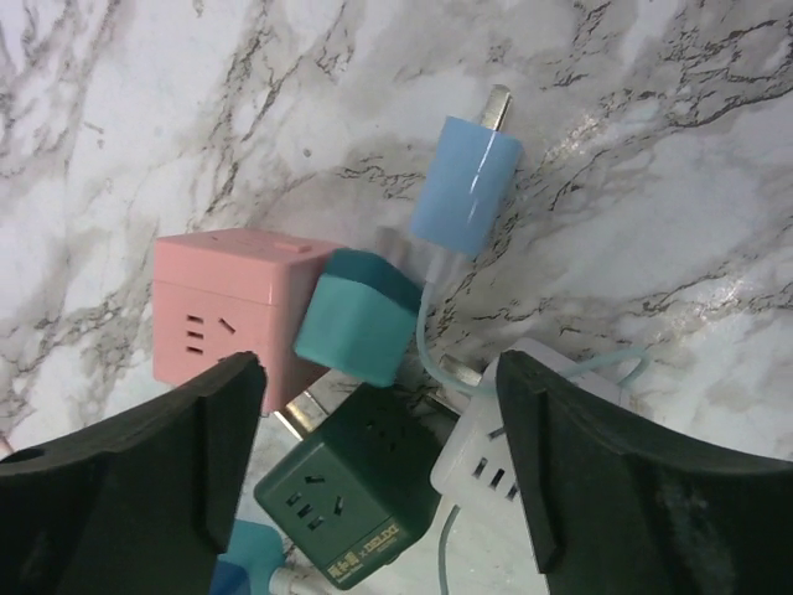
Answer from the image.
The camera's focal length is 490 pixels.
If the plug @ (x=351, y=495) is to end up where the white adapter @ (x=472, y=471) is now, must it go right or left in the camera view? right
If a detector's box slid from the plug @ (x=351, y=495) onto the white adapter @ (x=472, y=471) by mistake, did it slide right or left? right
